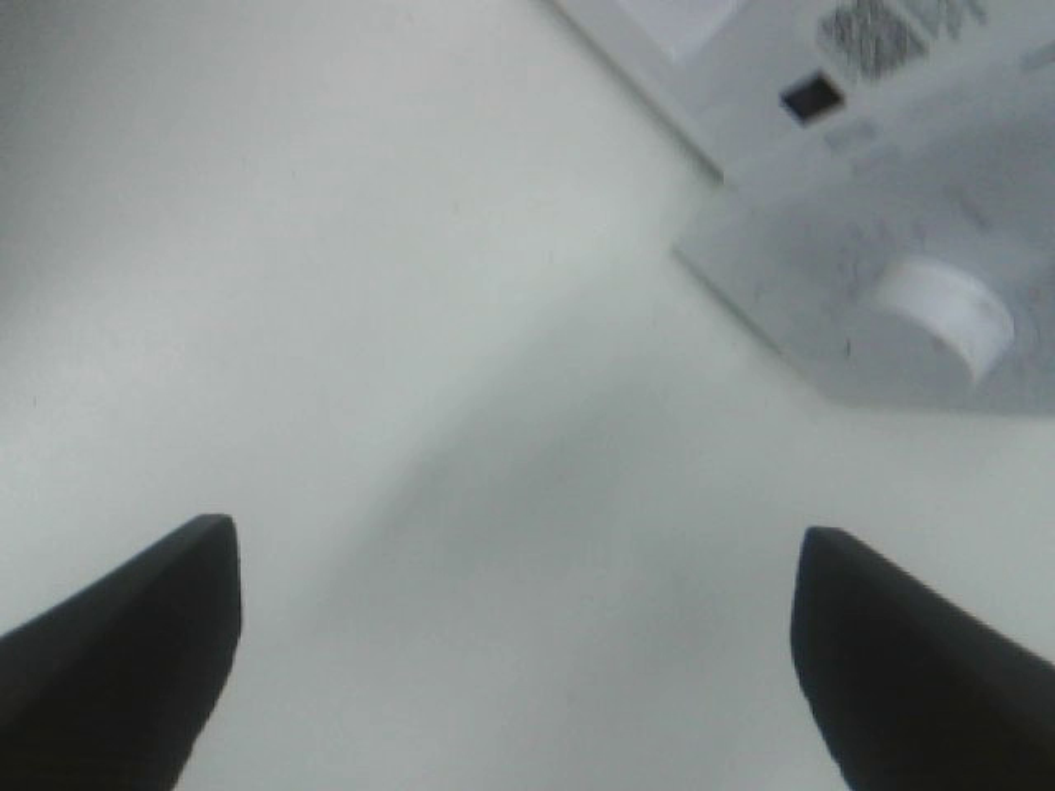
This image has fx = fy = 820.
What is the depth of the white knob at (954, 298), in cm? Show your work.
Actual size ≈ 1.7 cm
Opposite edges: (928, 333), (973, 275)
Size in pixels = sqrt((973 - 928)^2 + (333 - 275)^2) = 73 px
Distance = focal length * actual size / size in pixels = 820 * 1.7 / 73 = 19.1 cm
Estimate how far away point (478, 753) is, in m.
0.28
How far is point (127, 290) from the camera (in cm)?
26.7
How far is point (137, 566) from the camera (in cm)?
9.6
